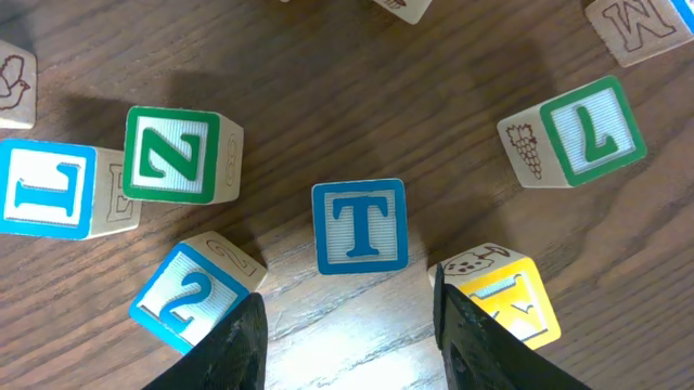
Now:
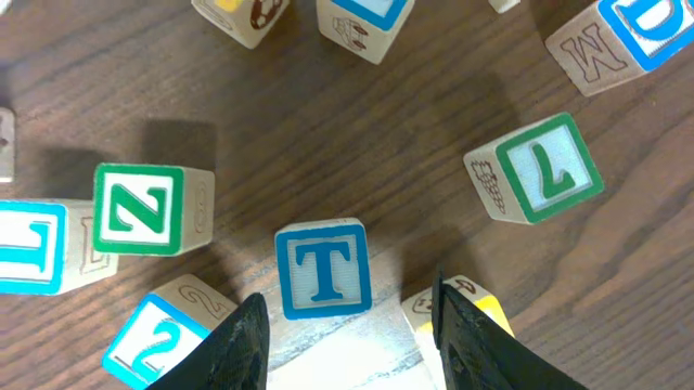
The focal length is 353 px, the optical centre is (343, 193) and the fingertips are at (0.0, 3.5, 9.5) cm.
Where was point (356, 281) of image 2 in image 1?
[393, 237]
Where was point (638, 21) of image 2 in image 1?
out of view
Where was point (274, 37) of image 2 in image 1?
out of view
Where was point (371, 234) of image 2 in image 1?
[406, 193]
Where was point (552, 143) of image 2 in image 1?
[597, 106]
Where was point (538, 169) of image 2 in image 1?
[581, 132]
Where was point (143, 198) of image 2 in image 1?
[177, 144]
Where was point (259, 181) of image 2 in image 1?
[289, 139]
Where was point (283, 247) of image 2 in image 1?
[320, 200]
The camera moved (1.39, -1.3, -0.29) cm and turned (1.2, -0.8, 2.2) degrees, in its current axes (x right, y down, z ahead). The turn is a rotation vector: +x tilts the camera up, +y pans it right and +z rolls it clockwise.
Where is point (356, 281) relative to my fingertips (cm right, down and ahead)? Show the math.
Match in image 1: (393, 237)
Lens distortion: small
Corrected for the turn = (393, 237) rotated by (-1.2, 0.8, -2.2) degrees = (400, 243)
Shift in x = 400 − 356 = 44 px
Pixels from centre = 400 − 343 = 57 px
Depth = (focal length × move right − pixels from centre × move ahead) ÷ shift = (353 × 1.39 − 57 × (-0.29)) ÷ 44 = (490.67 − (-16.53)) ÷ 44 = 507.2 ÷ 44 = 11.5 cm
Right of the camera = (x − centre x) × depth ÷ focal length = (356 − 343) × 11.5 ÷ 353 = 0.4 cm
Down from the camera = (y − centre y) × depth ÷ focal length = (281 − 193) × 11.5 ÷ 353 = 2.9 cm
From the fingertips = (right, down, depth) − fingertips = (0.4, 2.9, 11.5) − (0.0, 3.5, 9.5) = (0.4, -0.6, 2.0) cm
If I closed now, would that point be between the fingertips? no
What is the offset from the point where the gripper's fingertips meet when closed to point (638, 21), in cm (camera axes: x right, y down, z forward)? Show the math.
Match in image 1: out of view, so can't triangulate
Estimated depth ≈ 11.9 cm
Right of the camera ≈ 10.1 cm
Down from the camera ≈ -5.9 cm
From the fingertips = (right, down, depth) − fingertips = (10.1, -5.9, 11.9) − (0.0, 3.5, 9.5) = (10.1, -9.4, 2.4) cm
If I closed now, would that point be between the fingertips? no
